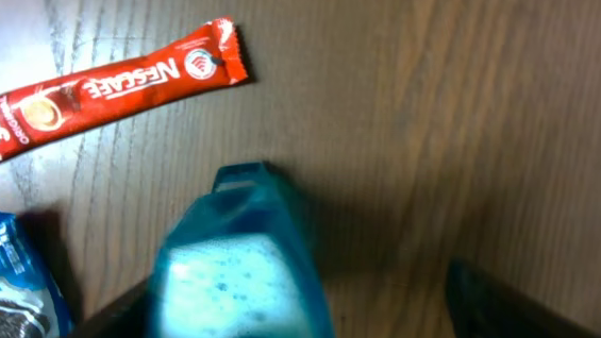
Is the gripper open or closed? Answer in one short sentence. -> The gripper is open.
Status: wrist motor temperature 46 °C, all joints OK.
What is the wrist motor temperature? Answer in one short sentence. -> The wrist motor temperature is 46 °C.
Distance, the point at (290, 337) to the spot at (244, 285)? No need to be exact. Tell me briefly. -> Approximately 13 mm.
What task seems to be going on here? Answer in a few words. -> Picking up a teal object
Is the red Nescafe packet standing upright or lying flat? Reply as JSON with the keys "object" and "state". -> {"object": "red Nescafe packet", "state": "lying flat"}
